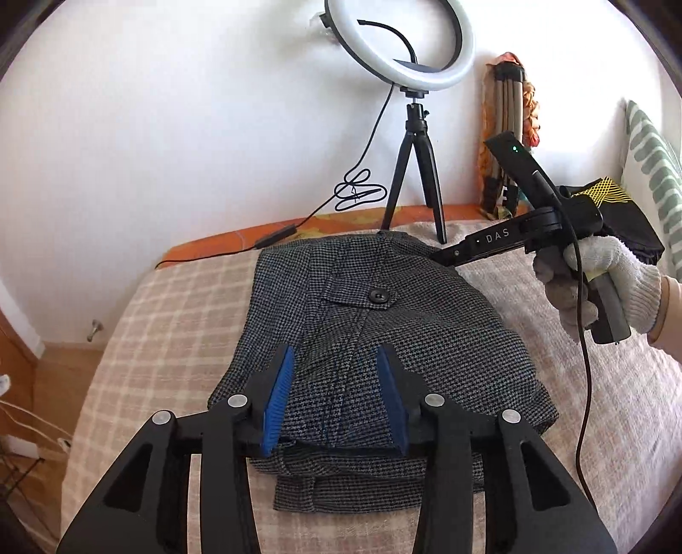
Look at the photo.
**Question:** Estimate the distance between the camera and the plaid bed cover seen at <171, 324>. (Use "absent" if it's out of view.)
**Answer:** 28.5 cm

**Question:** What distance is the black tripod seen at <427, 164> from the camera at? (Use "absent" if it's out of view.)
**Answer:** 32.6 cm

